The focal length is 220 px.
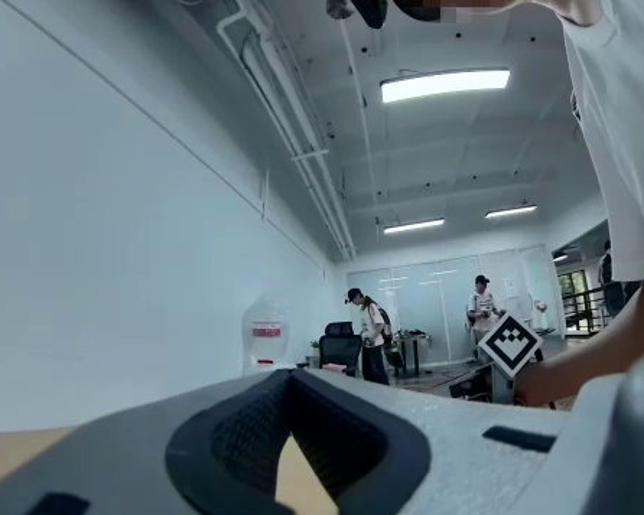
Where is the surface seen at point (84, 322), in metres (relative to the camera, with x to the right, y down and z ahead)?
(-0.805, 0.224, 0.466)

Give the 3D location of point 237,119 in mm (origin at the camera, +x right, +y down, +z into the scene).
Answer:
(-765, -1348, 1792)

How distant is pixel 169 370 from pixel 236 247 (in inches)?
37.50

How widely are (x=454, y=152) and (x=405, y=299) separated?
3265 millimetres

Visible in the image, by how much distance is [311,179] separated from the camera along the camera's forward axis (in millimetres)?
2516

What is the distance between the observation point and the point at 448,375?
3.672m

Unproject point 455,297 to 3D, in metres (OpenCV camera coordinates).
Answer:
(3.154, 0.916, 4.820)

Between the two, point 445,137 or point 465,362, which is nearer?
point 445,137

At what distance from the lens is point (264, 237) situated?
2.020 m

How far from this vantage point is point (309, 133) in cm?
187.9

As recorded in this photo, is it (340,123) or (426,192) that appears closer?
(340,123)

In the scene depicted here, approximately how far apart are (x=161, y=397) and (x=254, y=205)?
1638 millimetres

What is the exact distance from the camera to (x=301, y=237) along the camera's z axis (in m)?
3.149

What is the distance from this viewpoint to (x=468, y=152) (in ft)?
11.910

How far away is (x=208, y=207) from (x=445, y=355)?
5.454 m

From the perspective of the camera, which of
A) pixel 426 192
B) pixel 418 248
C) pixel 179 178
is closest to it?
pixel 179 178

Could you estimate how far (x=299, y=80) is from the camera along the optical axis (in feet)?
5.819

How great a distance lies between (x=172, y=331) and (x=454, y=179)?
17.911 feet

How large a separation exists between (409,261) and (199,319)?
5067mm

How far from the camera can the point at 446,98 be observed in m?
2.571

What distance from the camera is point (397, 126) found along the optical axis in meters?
3.065

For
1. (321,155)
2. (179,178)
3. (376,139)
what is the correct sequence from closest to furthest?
(179,178) < (321,155) < (376,139)

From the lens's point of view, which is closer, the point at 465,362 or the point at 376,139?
the point at 376,139
